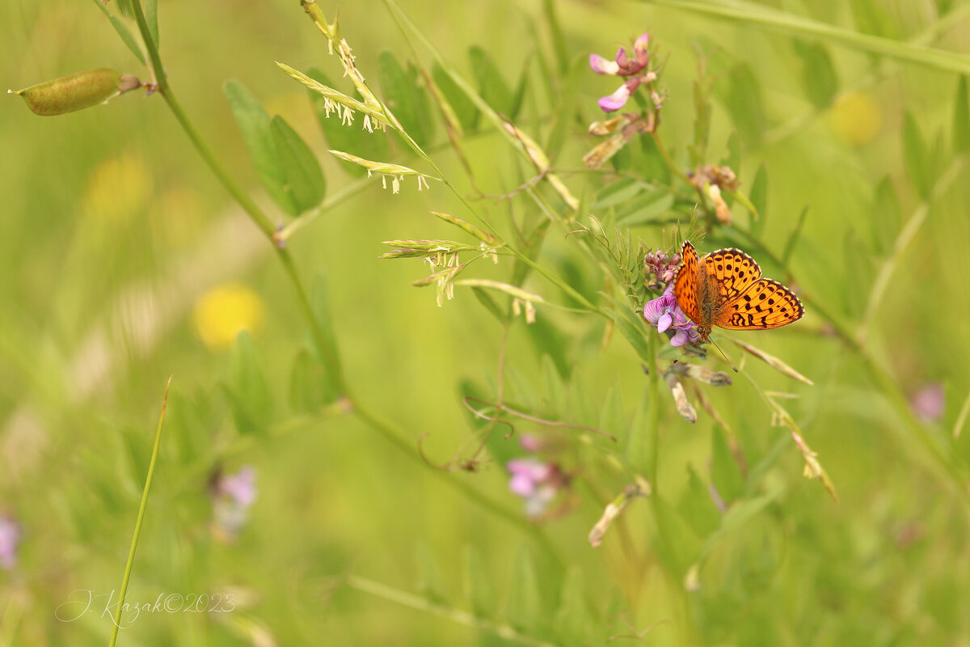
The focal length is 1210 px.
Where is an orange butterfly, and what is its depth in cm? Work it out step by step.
Pixel: (731, 293)
Edges: (676, 276), (800, 315)
Size in pixels = sqrt((800 - 676)^2 + (315 - 276)^2) = 130 px
Actual size: about 2.6 cm
Distance from the camera = focal length * actual size / size in pixels = 1210 * 2.6 / 130 = 24.2 cm
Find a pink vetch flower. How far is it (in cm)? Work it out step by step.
Pixel: (625, 69)
Edges: (601, 107), (649, 34)
Size in pixels = sqrt((649 - 601)^2 + (107 - 34)^2) = 87 px
Actual size: about 1.9 cm
Distance from the camera = focal length * actual size / size in pixels = 1210 * 1.9 / 87 = 26.4 cm
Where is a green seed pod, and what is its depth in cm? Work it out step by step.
Pixel: (77, 90)
Edges: (8, 91), (137, 78)
Size in pixels = sqrt((137 - 8)^2 + (91 - 78)^2) = 130 px
Actual size: about 2.7 cm
Distance from the camera = focal length * actual size / size in pixels = 1210 * 2.7 / 130 = 25.1 cm
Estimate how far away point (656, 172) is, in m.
0.295
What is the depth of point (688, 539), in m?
0.290
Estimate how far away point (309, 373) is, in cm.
32.6
